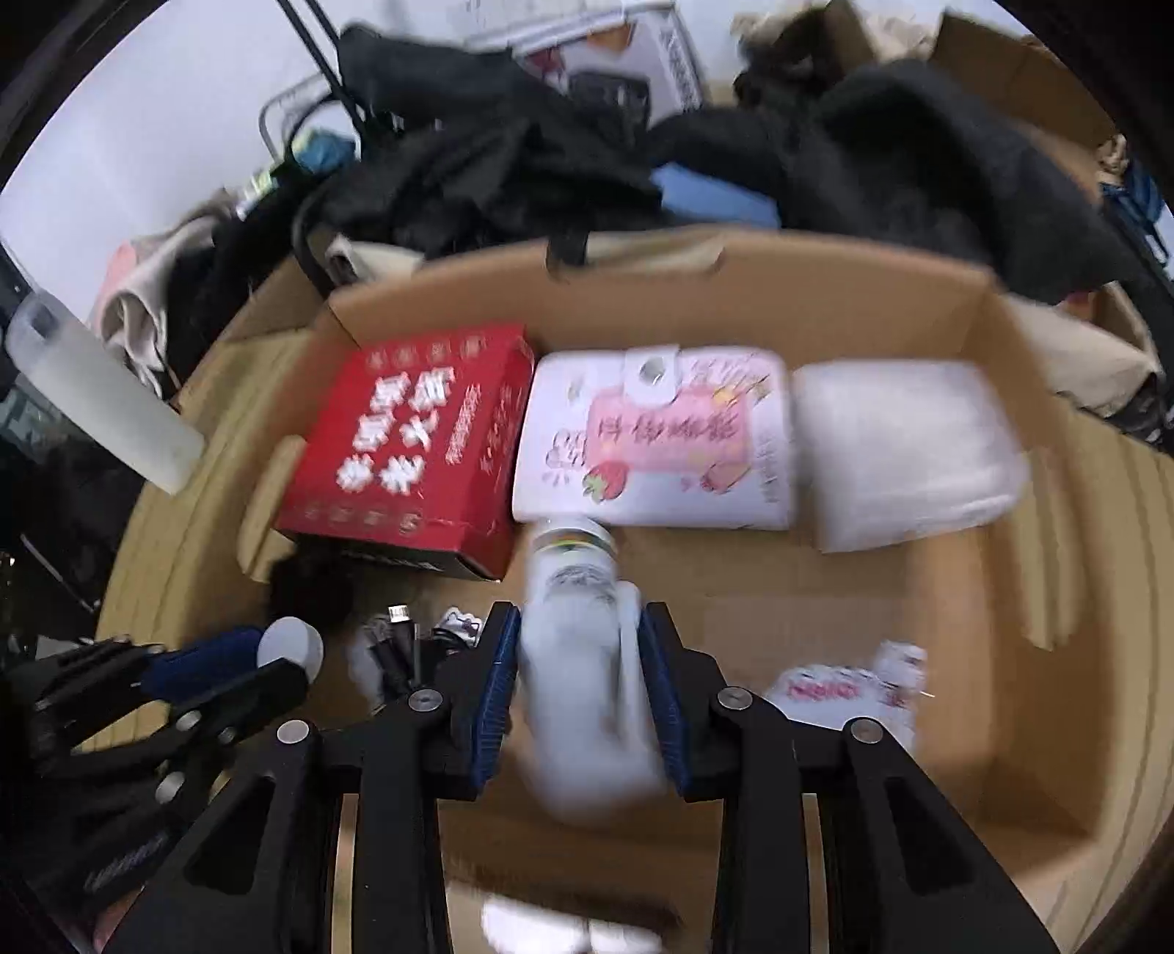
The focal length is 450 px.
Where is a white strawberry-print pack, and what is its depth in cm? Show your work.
Location: (652, 439)
Endpoints: (521, 432), (793, 440)
Apparent span = √((793 - 521)² + (440 - 432)²) = 272 px
Actual span ≈ 10.2 cm
Distance = focal length · actual span / apparent span = 450 · 10.2 / 272 = 16.9 cm
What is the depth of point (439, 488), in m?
0.153
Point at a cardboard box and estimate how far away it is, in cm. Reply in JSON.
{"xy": [843, 293], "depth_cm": 13.6}
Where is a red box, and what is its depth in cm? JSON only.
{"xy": [412, 448], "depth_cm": 16.7}
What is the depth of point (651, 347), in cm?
17.8
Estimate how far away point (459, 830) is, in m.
0.128
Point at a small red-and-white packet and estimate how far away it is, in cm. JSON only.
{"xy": [843, 682], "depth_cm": 12.2}
